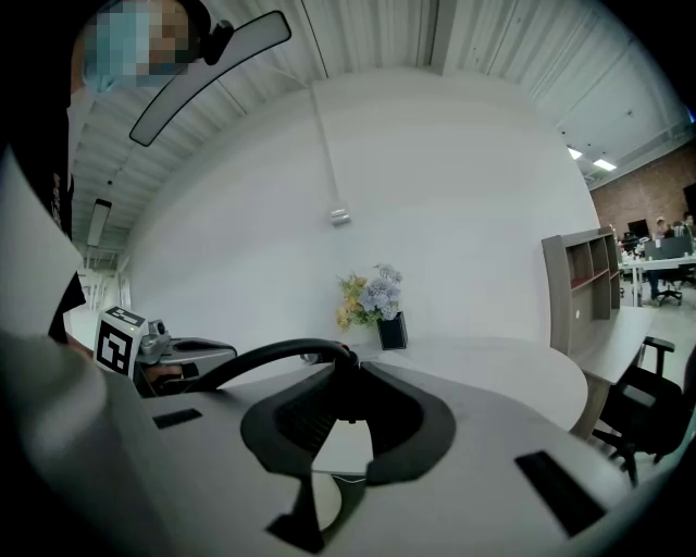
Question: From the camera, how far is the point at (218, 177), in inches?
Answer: 33.9 in, roughly.

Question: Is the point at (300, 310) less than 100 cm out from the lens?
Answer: Yep

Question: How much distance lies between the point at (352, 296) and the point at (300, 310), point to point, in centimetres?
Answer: It comes to 32.5 cm.

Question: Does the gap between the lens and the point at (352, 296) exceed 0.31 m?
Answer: Yep

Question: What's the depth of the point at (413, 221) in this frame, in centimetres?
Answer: About 67.4 cm.

